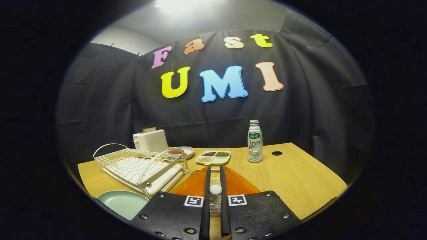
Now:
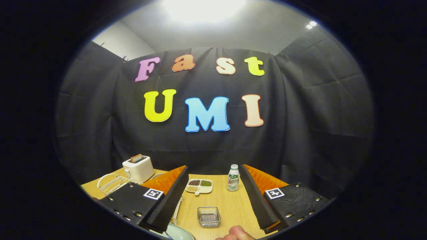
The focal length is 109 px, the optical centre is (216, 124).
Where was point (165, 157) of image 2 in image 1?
[183, 132]
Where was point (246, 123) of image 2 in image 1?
[264, 88]
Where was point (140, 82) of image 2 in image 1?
[156, 68]
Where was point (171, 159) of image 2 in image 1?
[189, 133]
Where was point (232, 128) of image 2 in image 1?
[250, 94]
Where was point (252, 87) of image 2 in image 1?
[264, 56]
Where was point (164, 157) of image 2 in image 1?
[182, 132]
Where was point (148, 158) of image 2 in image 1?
[161, 130]
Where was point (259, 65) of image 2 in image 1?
[266, 39]
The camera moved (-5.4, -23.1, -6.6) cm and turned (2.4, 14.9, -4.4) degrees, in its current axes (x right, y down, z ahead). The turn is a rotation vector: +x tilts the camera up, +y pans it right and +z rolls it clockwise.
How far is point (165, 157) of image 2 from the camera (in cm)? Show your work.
Match in image 1: (183, 132)
Lens distortion: too large to triangulate
Depth ≈ 79.1 cm
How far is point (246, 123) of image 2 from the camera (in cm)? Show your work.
Match in image 1: (264, 88)
Lens distortion: too large to triangulate
Depth ≈ 83.8 cm
